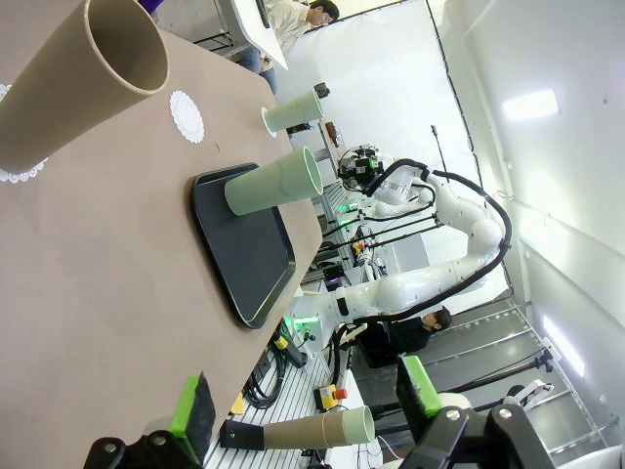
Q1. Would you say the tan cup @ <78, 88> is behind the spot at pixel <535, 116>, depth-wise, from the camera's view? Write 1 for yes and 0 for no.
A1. 0

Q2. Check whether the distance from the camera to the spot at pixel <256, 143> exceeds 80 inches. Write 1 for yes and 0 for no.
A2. 0

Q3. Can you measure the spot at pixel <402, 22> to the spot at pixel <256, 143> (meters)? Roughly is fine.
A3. Roughly 3.02 meters.

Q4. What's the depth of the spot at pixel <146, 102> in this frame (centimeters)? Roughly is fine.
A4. Somewhere near 44 centimeters.

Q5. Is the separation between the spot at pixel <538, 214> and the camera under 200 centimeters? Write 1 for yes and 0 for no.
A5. 0

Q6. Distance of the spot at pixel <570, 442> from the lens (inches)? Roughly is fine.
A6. That's 82 inches.

